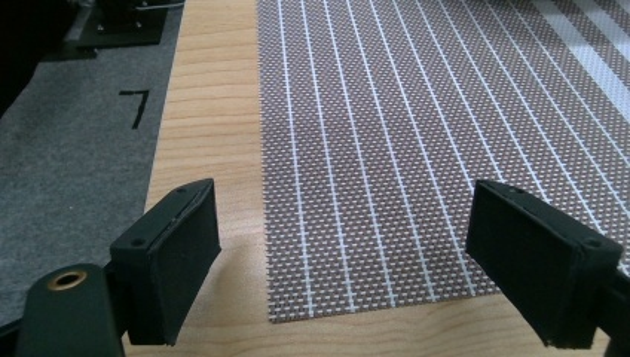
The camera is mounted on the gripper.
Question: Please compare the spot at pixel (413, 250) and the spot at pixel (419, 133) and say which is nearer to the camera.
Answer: spot at pixel (413, 250)

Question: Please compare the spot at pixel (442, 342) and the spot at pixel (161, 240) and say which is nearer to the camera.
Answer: spot at pixel (161, 240)

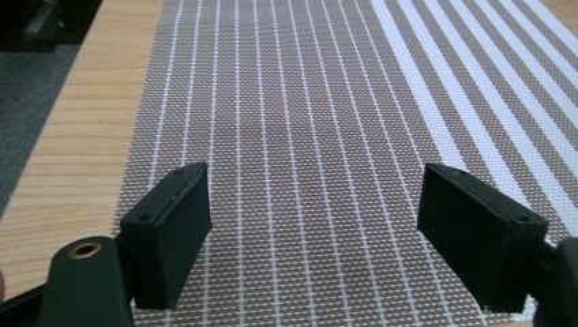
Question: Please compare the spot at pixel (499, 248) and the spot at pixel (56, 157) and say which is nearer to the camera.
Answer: spot at pixel (499, 248)

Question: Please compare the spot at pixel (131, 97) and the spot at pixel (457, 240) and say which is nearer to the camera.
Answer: spot at pixel (457, 240)

